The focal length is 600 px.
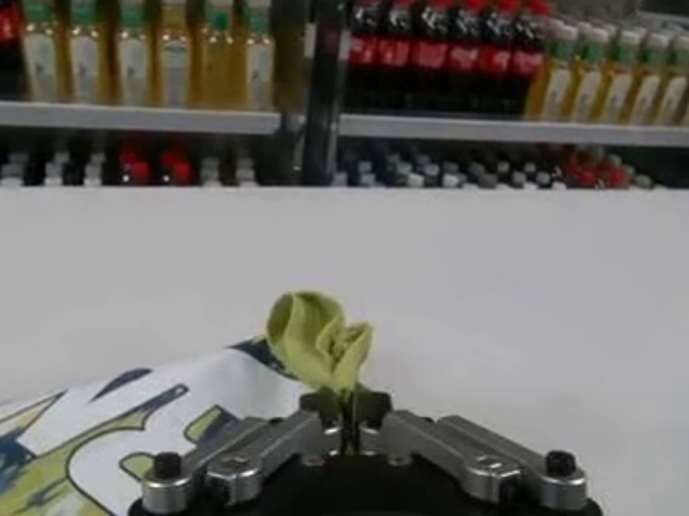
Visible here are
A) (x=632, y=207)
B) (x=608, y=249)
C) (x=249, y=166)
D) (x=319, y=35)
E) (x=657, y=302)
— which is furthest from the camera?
(x=249, y=166)

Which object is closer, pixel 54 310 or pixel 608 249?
pixel 54 310

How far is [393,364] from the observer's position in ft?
1.28

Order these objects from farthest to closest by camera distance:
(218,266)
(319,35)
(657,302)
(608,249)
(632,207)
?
1. (319,35)
2. (632,207)
3. (608,249)
4. (657,302)
5. (218,266)

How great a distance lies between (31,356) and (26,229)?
0.17m

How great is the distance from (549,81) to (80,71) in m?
0.91

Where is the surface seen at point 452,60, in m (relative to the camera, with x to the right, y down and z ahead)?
(0.206, -0.382, 1.159)

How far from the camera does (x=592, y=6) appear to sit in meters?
1.55

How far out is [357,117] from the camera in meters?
1.11

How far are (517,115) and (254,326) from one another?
3.350ft

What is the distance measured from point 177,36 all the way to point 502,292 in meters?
0.76

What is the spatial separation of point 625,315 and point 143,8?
0.86 m

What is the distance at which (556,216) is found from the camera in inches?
25.60

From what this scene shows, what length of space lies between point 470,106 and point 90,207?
89.8 cm

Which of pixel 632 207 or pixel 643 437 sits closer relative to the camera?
pixel 643 437

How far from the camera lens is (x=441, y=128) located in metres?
1.18

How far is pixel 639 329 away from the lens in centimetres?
47.6

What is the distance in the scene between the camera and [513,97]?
1.25 m

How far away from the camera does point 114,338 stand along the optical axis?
14.50 inches

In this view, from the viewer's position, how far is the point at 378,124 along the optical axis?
113.4cm

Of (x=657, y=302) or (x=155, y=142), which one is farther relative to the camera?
(x=155, y=142)

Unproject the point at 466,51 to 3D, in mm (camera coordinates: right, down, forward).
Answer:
(234, -398, 1157)

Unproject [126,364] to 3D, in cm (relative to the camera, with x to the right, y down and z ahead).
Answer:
(-13.2, 6.4, 35.1)
